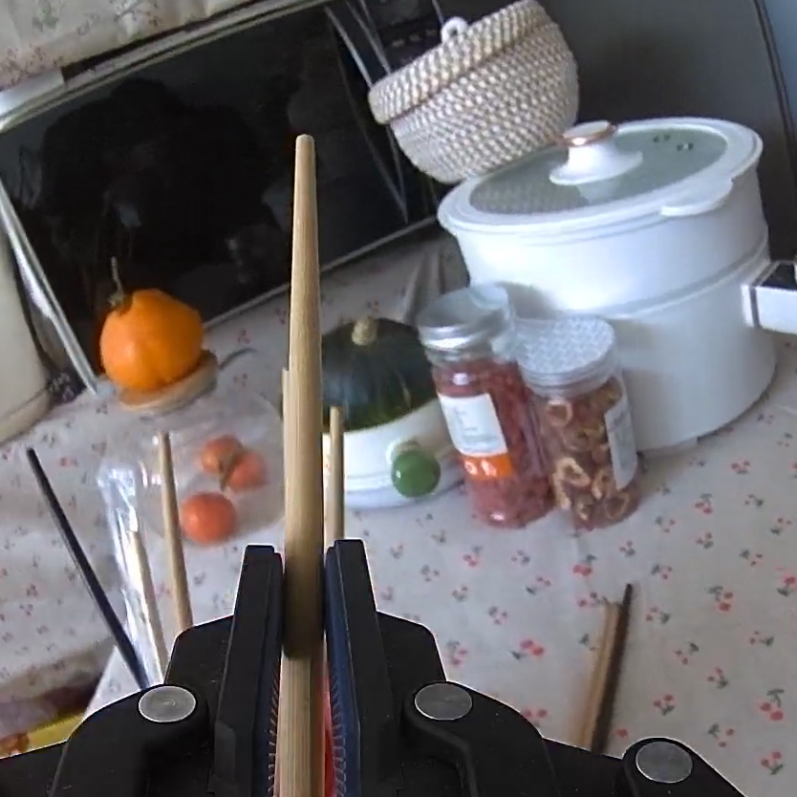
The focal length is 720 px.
### Seen from the camera, does reaching the long handle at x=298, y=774 from its right put the hand between the squash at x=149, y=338 and the long handle? Format: JSON
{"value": "no"}

### Suppose an object were set at the exact midpoint of the squash and the long handle. Would it show up left of the squash in the image? Format: JSON
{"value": "no"}

### Reading the photo row by row from the top, which of the long handle or the squash would you reach first? Format: JSON
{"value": "the squash"}

### Suppose someone insists the squash is not farther from the camera than the long handle. Are they right or wrong? Format: JSON
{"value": "wrong"}

### If the camera moved only as far as the squash is away, would it still fall short of the long handle? Format: JSON
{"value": "no"}

